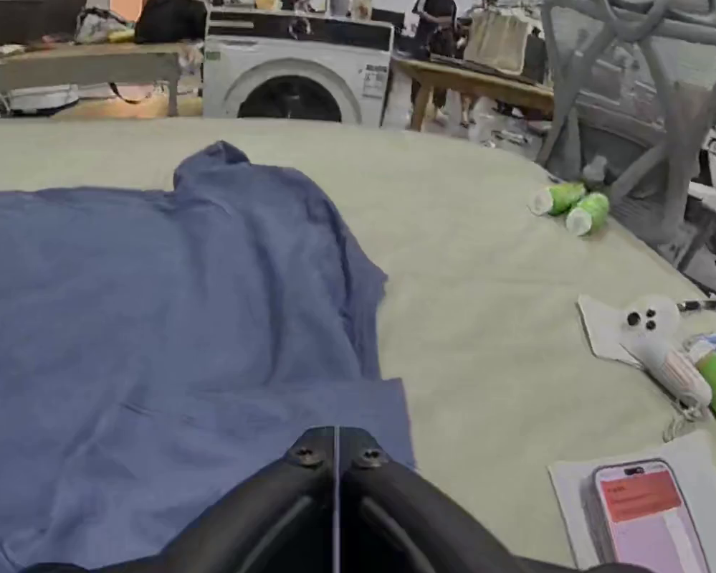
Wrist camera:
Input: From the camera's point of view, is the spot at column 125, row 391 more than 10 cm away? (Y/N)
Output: Y
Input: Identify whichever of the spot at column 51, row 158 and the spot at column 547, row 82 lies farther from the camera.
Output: The spot at column 547, row 82
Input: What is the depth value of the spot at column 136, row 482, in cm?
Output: 18.3 cm
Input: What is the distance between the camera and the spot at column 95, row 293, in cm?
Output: 29.5 cm
